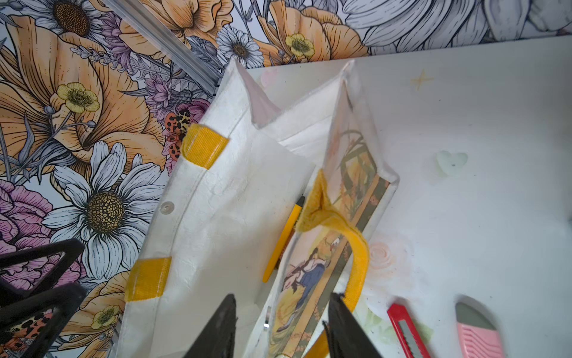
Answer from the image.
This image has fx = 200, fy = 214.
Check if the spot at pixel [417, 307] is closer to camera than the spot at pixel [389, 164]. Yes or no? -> yes
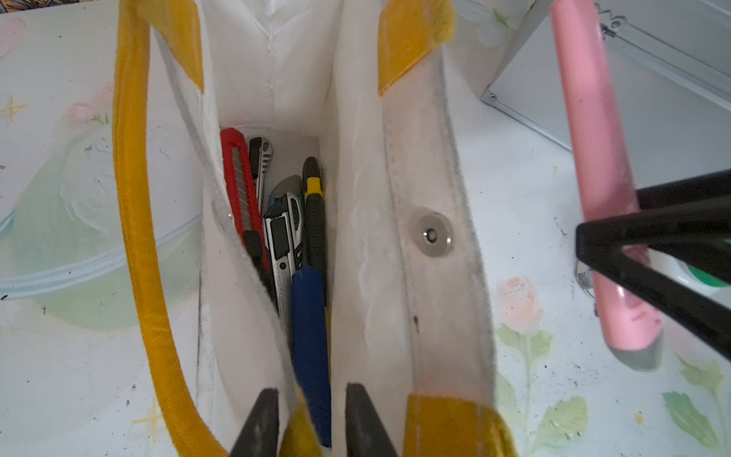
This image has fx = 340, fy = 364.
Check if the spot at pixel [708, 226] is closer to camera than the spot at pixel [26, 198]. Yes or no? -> yes
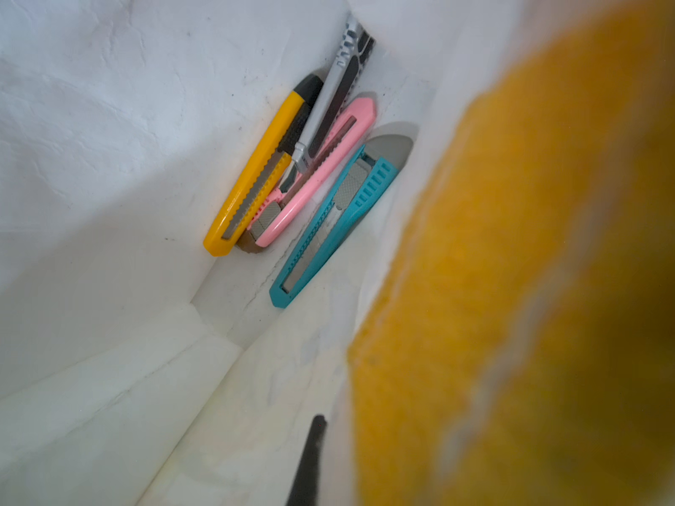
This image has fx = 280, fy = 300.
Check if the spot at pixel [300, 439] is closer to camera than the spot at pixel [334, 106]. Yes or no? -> yes
